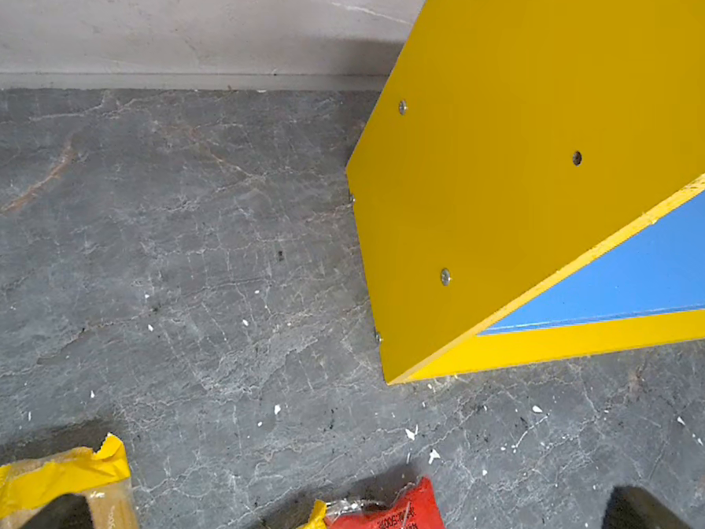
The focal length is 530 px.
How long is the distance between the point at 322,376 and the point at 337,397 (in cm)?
2.0

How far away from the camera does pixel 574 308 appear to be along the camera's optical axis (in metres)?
0.356

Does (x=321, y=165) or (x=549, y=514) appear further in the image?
(x=321, y=165)

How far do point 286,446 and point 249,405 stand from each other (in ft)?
0.131

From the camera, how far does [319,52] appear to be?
1.798ft

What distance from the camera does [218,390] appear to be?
0.412 m

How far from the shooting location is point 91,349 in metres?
0.396

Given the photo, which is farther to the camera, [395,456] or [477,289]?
[395,456]

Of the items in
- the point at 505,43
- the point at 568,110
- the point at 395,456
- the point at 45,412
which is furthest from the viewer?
the point at 395,456

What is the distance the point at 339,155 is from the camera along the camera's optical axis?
525 mm

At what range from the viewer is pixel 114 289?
1.366ft

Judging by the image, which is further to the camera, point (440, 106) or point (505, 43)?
point (440, 106)

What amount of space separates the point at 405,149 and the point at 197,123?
0.215 metres

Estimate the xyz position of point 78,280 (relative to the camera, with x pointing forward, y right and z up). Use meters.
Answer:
(0.411, -0.212, -0.010)

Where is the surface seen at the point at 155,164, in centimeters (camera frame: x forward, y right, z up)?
(46.4, -17.5, 8.4)

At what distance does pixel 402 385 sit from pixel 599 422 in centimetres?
19.4

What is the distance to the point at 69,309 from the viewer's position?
0.401 m

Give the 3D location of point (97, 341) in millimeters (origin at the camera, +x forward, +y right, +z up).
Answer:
(399, -190, -52)

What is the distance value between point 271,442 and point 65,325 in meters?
0.174

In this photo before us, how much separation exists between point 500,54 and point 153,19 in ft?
1.105

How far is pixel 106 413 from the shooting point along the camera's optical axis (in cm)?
38.4

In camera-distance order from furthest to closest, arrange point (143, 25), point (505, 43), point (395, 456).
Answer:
point (143, 25)
point (395, 456)
point (505, 43)

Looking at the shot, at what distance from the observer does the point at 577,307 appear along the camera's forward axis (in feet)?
1.173
